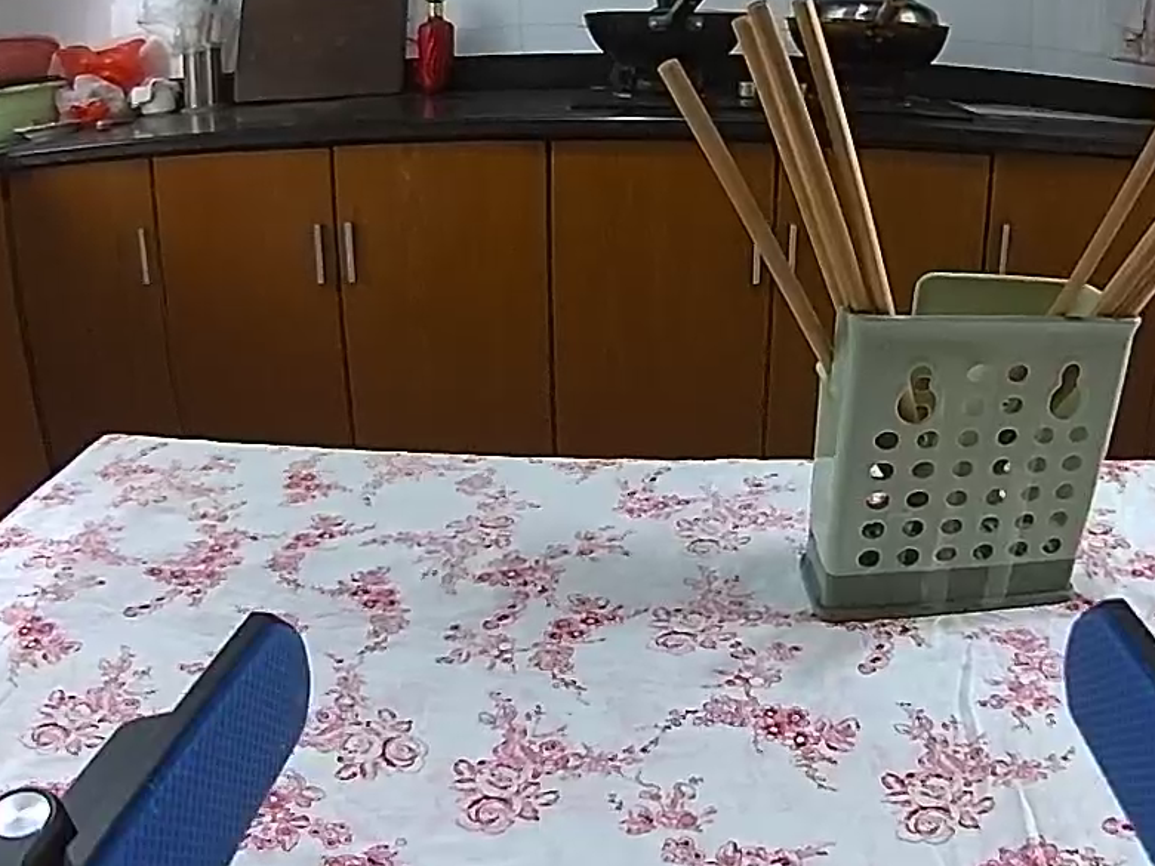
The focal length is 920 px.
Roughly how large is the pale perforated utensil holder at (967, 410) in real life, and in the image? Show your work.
Real size ~ 15.0 cm
Opposite edges: (950, 612), (987, 276)
Apparent size = sqrt((987 - 950)**2 + (612 - 276)**2) = 338 px
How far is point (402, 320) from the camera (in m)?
1.513
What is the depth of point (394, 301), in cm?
150.2
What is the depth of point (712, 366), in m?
1.558
